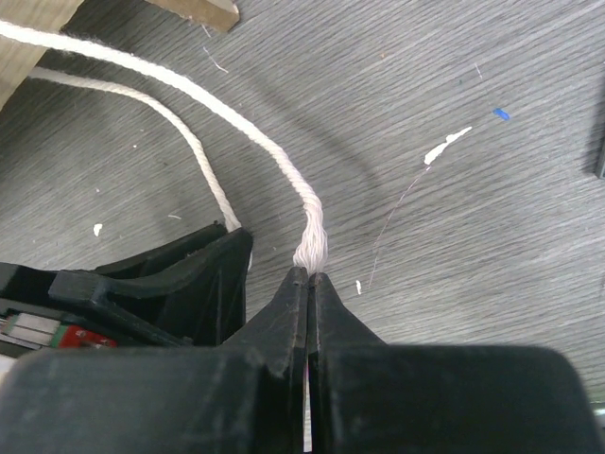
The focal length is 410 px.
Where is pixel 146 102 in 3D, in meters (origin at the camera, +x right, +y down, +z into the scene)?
(-0.094, -0.075, 0.250)

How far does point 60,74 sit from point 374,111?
206mm

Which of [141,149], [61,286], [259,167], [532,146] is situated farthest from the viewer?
[141,149]

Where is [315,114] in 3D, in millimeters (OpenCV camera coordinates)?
(7, -60, 218)

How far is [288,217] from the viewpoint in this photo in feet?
0.775

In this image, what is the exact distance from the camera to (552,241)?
192 mm

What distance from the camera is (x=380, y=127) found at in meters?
0.208

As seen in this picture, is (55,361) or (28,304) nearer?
(55,361)

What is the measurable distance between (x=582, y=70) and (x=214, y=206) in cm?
20.1

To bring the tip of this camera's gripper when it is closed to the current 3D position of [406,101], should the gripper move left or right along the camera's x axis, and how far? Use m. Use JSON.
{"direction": "right", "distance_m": 0.049}

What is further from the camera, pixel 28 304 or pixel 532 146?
pixel 532 146

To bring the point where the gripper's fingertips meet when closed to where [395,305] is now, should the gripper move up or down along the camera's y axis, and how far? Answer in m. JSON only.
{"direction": "down", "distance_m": 0.024}

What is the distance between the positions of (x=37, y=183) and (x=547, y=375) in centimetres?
33.9

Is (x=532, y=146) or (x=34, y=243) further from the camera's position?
(x=34, y=243)

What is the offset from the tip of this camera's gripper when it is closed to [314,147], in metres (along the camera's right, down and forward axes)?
(0.004, -0.063, 0.073)

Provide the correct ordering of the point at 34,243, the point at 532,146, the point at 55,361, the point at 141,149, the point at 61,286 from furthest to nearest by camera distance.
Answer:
the point at 34,243, the point at 141,149, the point at 532,146, the point at 61,286, the point at 55,361

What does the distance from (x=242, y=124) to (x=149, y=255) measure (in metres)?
0.089

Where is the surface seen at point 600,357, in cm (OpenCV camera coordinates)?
(14.9, 6.5, 19.6)

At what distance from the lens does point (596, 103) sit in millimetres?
175

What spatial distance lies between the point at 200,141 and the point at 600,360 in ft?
0.802

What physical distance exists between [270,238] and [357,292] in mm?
60

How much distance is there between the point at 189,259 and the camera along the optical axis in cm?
19.5

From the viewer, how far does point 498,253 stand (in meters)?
0.202

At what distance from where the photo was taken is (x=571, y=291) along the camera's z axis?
19.4 cm

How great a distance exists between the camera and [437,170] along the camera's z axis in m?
0.203

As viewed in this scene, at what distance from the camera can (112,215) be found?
28.0 cm

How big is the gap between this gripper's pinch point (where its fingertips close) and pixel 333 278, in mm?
88
